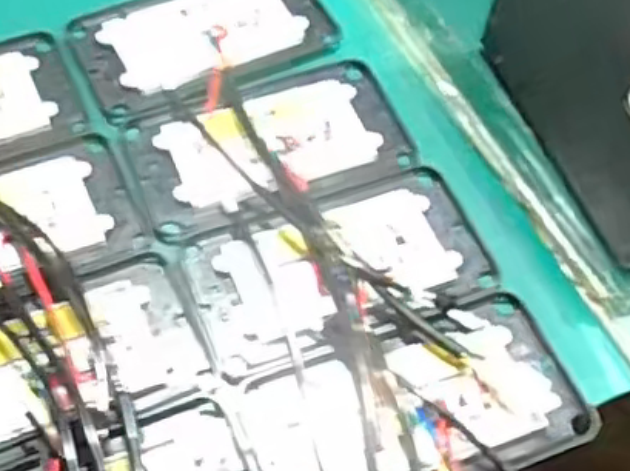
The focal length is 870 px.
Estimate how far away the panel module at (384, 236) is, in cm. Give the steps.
Endpoints: (197, 317), (465, 218)
Real size ≈ 14.8 cm
Size in the image = √((465 − 197)² + (317 − 218)²) = 286 px
Depth = focal length × real size / size in the image = 870 × 14.8 / 286 = 45.0 cm
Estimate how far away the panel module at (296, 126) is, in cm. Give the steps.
Endpoints: (139, 186), (392, 108)
Real size ≈ 14.9 cm
Size in the image = √((392 − 139)² + (186 − 108)²) = 265 px
Depth = focal length × real size / size in the image = 870 × 14.9 / 265 = 48.9 cm
